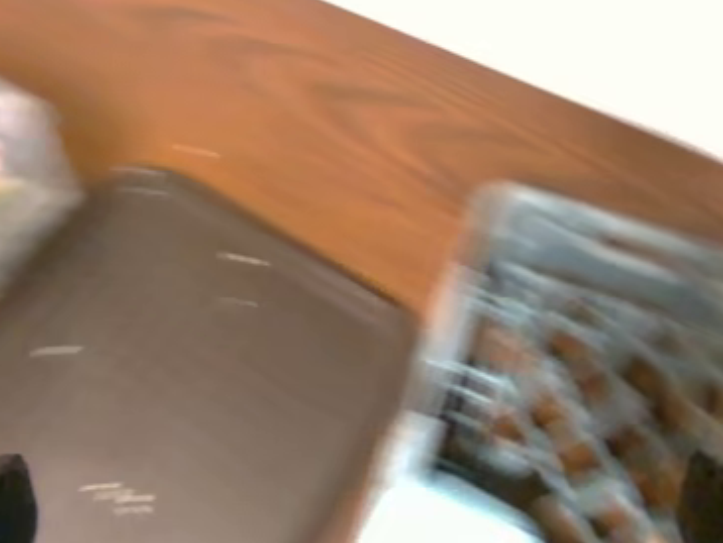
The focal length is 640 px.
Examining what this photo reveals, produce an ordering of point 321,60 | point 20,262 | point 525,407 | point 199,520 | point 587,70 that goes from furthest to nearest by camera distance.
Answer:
point 321,60 → point 587,70 → point 20,262 → point 525,407 → point 199,520

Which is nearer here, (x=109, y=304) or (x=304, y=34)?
(x=109, y=304)

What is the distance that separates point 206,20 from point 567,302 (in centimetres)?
42.5

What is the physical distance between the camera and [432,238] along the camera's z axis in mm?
521

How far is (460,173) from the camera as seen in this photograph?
0.549 meters

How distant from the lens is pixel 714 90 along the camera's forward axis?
505mm

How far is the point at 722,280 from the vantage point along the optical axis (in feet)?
1.375

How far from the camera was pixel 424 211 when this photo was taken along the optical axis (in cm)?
53.2

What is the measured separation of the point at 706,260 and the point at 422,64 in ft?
1.023

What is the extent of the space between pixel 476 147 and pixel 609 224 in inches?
6.93

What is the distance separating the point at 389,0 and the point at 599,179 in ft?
0.820

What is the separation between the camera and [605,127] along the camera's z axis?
0.573 m

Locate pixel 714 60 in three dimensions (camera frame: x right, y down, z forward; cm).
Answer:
(26.7, -16.0, 48.5)

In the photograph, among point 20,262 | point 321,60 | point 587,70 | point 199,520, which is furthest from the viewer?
point 321,60

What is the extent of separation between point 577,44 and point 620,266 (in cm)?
20.5

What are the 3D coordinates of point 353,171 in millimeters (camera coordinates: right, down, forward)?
(-7, -85, 547)

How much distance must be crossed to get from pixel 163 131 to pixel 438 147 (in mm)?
241

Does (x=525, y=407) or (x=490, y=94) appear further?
(x=490, y=94)

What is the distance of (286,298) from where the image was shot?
1.606ft

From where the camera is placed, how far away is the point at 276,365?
0.467m

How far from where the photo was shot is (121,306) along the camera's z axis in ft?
1.587

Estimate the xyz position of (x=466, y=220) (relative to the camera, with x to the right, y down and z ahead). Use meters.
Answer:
(0.086, -0.042, 0.529)

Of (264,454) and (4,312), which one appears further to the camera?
(4,312)
